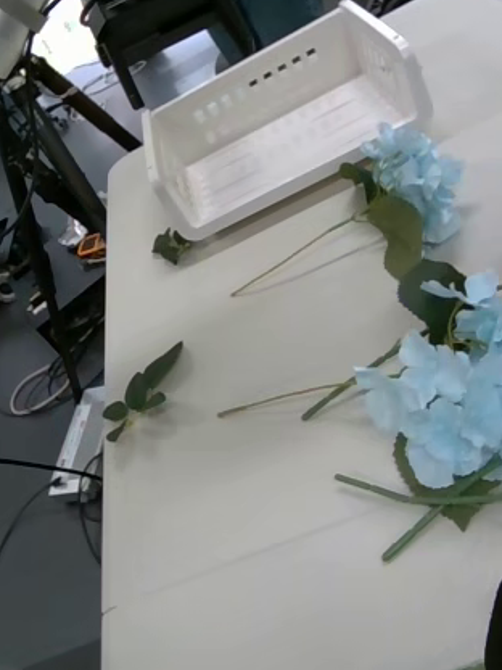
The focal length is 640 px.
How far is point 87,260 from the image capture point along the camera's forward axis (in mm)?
2214

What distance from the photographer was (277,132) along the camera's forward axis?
39.10 inches

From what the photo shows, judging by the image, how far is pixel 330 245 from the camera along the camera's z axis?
2.505ft

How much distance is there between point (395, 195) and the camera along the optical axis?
0.69m

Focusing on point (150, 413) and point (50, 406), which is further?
point (50, 406)

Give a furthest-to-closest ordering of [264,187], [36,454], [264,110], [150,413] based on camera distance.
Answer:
[36,454] > [264,110] > [264,187] > [150,413]

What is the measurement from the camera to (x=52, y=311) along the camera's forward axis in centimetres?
169.4

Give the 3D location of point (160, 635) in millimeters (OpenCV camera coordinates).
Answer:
(-75, 244, 528)

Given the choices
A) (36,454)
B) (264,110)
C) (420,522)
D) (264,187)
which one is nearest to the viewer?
(420,522)

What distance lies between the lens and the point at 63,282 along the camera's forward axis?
2202mm

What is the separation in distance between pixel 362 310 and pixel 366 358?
65 millimetres

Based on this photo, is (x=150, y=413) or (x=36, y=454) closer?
(x=150, y=413)

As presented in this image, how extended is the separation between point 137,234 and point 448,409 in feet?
2.09

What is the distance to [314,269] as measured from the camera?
2.451 ft

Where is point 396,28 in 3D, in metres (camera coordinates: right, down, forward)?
(0.250, -0.526, 1.068)

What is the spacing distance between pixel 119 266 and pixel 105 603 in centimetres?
51.1

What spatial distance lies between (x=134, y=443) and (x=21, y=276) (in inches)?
84.53

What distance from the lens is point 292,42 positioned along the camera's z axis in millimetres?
955

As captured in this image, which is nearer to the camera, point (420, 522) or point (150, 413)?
point (420, 522)

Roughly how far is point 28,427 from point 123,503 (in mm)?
1506

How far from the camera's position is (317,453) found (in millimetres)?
582

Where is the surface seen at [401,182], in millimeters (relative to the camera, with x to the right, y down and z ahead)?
(159, -162, 676)

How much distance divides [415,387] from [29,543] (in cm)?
150.0
